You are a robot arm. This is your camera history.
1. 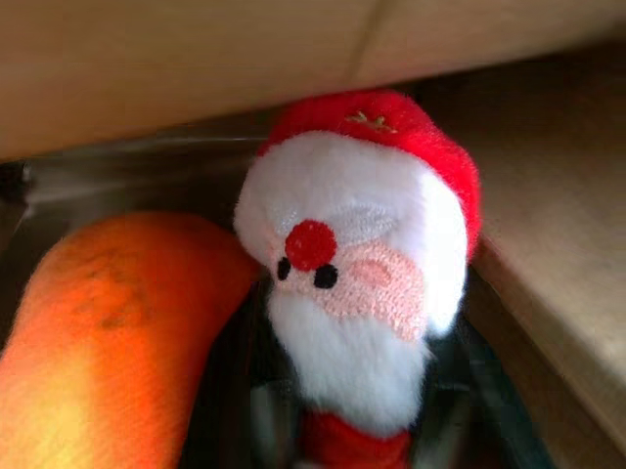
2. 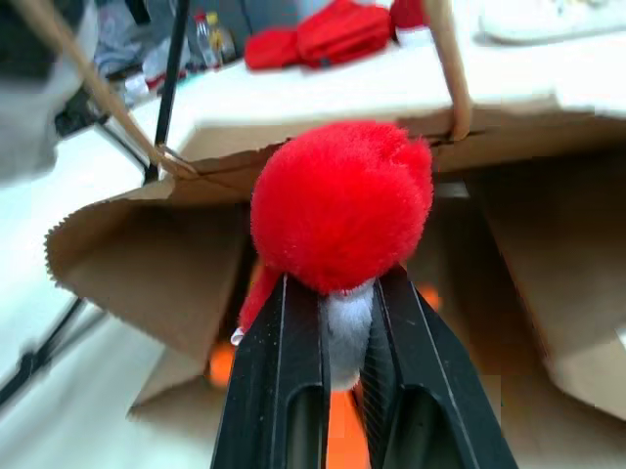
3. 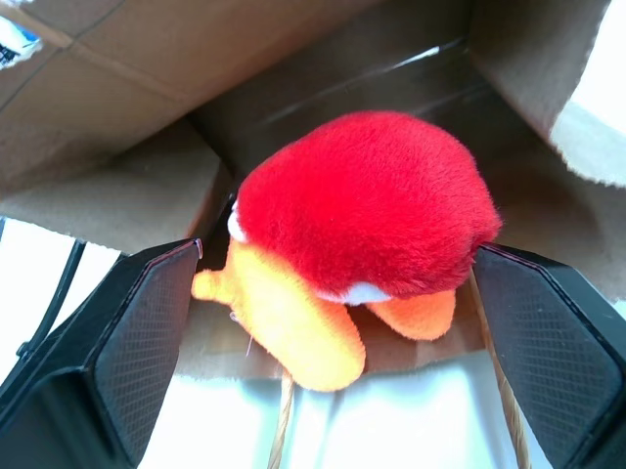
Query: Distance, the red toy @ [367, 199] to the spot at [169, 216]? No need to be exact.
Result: 10 cm.
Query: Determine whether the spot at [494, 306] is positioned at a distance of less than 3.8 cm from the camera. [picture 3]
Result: No.
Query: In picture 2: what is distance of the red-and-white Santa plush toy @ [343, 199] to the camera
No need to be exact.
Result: 7 cm.
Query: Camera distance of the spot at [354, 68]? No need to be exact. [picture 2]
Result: 64 cm.
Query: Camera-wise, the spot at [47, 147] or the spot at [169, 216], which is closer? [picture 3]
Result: The spot at [47, 147].
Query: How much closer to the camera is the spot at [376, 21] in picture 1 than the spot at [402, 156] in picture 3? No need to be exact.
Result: 3 cm.
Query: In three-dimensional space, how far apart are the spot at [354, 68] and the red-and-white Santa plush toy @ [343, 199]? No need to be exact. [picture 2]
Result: 63 cm.
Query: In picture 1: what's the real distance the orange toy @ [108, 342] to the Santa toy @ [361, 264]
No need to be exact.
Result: 5 cm.
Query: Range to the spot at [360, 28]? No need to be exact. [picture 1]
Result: 7 cm.
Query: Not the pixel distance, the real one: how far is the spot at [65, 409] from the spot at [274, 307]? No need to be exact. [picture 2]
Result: 23 cm.
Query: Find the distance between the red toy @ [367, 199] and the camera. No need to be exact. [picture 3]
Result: 10 cm.
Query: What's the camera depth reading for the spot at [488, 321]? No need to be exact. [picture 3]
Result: 9 cm.
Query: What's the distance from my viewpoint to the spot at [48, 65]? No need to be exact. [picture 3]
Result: 9 cm.
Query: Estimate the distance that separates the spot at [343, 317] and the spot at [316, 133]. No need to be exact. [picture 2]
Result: 4 cm.
